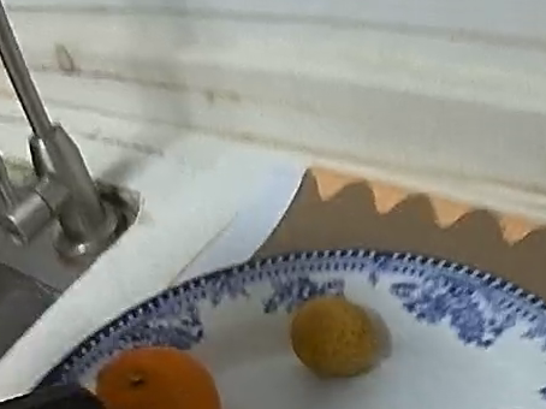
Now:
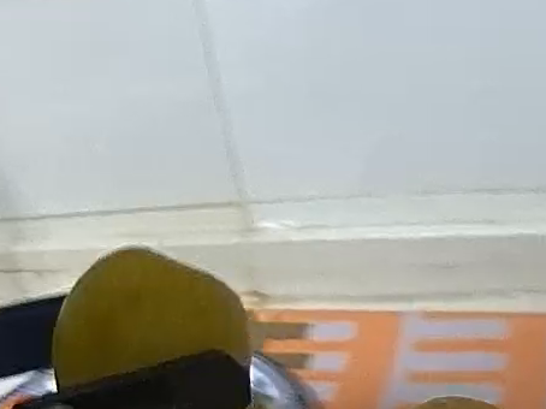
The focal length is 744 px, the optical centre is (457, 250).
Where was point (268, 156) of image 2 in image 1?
out of view
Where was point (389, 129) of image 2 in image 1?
out of view
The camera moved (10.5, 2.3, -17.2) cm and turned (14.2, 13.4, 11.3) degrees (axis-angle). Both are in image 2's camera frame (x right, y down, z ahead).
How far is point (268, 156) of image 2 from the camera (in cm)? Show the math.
Same point in image 1: out of view, so can't triangulate
Depth ≈ 43.7 cm
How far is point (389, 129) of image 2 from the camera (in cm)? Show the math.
Same point in image 1: out of view, so can't triangulate
Depth ≈ 41.9 cm
